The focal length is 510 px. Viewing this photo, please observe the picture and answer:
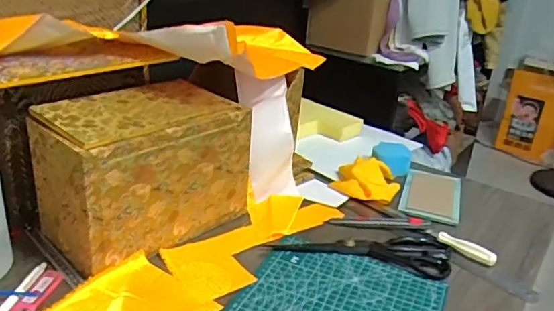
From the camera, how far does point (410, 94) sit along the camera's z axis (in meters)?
1.572

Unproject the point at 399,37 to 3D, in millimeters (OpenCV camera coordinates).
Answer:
(348, -336, 1455)

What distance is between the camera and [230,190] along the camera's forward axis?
70.4 cm

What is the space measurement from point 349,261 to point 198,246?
193 millimetres

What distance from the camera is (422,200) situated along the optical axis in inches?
35.25

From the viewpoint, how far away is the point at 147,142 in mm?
571

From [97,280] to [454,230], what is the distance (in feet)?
1.599

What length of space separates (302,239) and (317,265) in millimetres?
57

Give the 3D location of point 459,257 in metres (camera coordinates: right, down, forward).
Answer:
(0.241, 0.134, 0.677)

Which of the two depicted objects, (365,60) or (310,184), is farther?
(365,60)

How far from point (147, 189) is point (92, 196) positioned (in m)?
0.068

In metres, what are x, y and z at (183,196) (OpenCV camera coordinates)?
(-0.117, 0.051, 0.638)

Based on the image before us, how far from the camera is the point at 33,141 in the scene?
0.598 metres

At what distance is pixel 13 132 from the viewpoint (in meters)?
0.625

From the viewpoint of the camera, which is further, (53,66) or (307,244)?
(307,244)

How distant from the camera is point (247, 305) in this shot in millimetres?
565

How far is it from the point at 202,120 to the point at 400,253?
30.8 cm

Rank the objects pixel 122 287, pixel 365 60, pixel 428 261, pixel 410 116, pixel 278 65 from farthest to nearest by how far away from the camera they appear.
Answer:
pixel 410 116 > pixel 365 60 > pixel 278 65 > pixel 428 261 > pixel 122 287

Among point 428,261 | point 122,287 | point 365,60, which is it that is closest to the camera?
point 122,287

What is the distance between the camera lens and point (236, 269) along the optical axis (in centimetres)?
62.1

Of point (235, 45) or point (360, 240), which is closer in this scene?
point (235, 45)

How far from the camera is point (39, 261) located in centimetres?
60.7

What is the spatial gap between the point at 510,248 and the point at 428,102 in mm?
969
